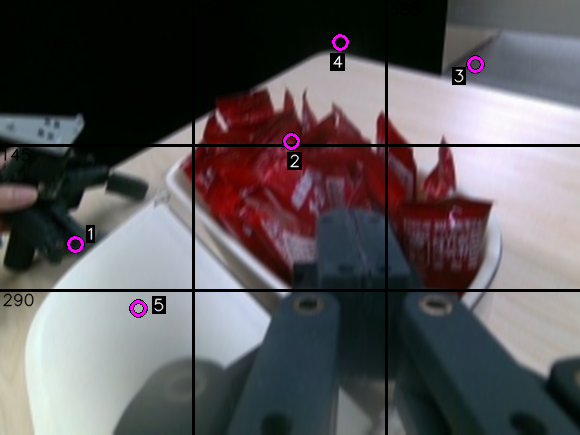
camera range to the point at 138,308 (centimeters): 17.1
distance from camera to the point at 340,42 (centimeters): 141.4
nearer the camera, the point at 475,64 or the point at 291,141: point at 291,141
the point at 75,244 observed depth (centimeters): 34.7
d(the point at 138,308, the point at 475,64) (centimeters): 211.5
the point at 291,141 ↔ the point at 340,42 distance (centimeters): 141.7
